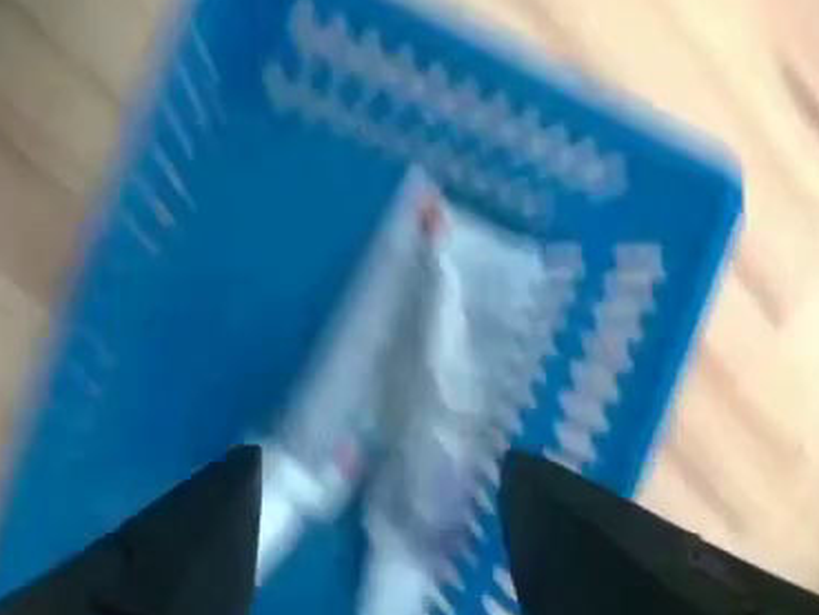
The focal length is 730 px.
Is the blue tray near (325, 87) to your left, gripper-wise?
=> Yes
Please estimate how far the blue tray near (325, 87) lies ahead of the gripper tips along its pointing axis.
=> Approximately 7 cm
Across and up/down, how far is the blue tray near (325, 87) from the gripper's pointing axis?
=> Left 1 cm, up 5 cm
